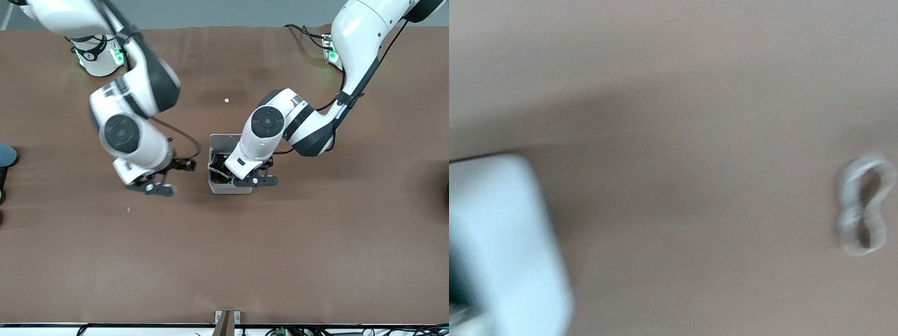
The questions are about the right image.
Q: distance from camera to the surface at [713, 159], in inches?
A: Around 14.5 inches.
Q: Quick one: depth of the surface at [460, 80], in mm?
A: Around 357 millimeters.
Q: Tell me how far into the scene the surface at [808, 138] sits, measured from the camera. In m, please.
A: Around 0.358 meters.
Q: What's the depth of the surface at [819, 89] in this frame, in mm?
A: Around 346 millimeters.
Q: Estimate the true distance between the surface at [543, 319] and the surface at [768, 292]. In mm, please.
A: Around 170 millimeters.
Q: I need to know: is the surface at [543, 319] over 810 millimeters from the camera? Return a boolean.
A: False
